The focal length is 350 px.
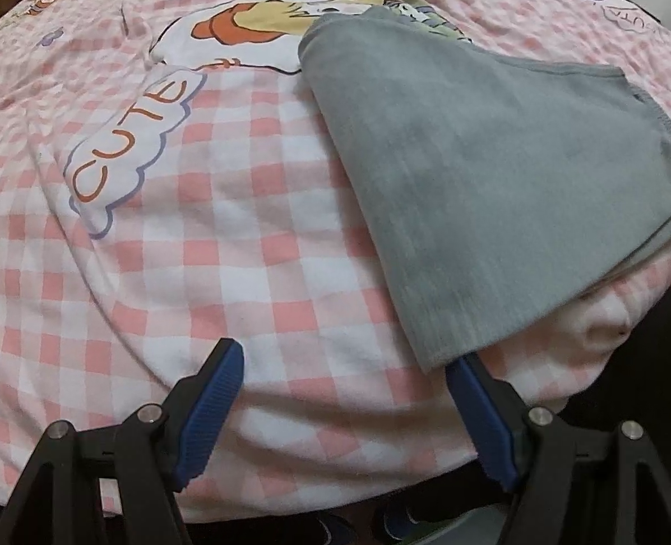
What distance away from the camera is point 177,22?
293 millimetres

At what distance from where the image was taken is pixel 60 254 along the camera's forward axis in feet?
0.466

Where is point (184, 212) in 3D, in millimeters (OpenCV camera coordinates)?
(-74, -28, 154)

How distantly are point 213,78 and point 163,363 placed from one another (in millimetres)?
169

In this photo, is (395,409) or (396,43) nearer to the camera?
(395,409)

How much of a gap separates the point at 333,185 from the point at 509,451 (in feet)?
0.442

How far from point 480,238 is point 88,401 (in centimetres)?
18.4

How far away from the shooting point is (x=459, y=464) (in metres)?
0.162

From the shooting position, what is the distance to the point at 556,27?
30.8 cm

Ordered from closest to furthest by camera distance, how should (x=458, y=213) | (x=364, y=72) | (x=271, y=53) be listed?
(x=458, y=213) < (x=364, y=72) < (x=271, y=53)

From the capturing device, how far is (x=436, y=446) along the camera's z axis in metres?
0.152

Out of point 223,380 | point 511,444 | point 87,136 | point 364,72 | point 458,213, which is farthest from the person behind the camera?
point 87,136

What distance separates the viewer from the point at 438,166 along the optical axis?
0.130 m

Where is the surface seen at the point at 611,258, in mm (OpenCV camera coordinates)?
(130, -5, 124)

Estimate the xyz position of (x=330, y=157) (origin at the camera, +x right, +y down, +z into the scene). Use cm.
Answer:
(-0.3, -5.7, 16.4)

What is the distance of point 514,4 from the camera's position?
325 mm

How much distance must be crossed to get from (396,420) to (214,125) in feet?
0.566

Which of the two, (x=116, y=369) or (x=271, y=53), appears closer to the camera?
(x=116, y=369)

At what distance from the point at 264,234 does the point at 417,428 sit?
11.6 centimetres

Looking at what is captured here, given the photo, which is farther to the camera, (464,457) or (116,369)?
(464,457)

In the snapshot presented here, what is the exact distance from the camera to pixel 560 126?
158mm

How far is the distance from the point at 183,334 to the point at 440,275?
10.6 centimetres

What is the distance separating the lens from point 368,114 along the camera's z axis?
0.461 ft
